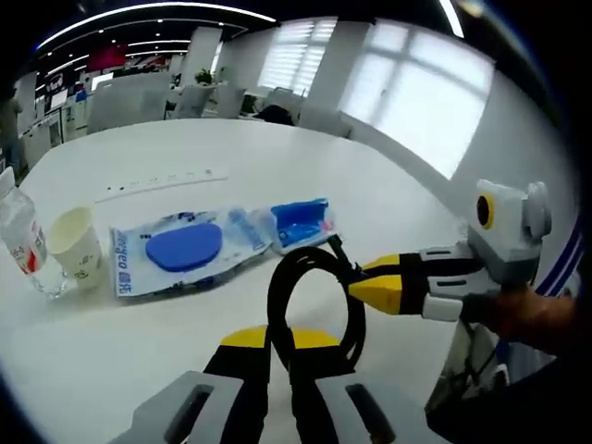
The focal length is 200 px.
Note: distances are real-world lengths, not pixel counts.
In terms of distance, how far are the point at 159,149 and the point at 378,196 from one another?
2.180 feet

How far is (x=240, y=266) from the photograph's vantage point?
257 millimetres

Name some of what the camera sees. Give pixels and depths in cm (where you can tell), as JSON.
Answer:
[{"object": "thin pale strip", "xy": [156, 179], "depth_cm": 34.2}, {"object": "blue packet", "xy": [302, 222], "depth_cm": 34.6}, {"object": "black coiled cable", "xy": [314, 296]}, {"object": "paper cup", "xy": [77, 244]}, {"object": "water bottle", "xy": [18, 237]}, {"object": "wipes pack", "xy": [181, 250], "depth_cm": 23.7}]

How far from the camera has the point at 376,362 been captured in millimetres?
202

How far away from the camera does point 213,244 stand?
0.845ft

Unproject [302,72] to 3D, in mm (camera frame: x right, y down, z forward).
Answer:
(213, -2658, 2434)

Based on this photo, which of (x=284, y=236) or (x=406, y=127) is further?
(x=406, y=127)

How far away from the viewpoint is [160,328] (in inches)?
6.66

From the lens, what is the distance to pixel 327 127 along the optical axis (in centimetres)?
217.0

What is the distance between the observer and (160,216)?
279 millimetres

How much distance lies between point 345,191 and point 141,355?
53.1 cm

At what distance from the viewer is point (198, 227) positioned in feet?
0.886

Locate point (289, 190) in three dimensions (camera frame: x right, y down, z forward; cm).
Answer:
(0.0, -9.5, 42.3)

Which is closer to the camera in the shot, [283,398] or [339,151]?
[283,398]

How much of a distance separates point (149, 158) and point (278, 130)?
20.89 inches

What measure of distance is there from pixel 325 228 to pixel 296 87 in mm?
3346

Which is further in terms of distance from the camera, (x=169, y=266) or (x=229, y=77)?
(x=229, y=77)

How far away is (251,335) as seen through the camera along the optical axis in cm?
8.9
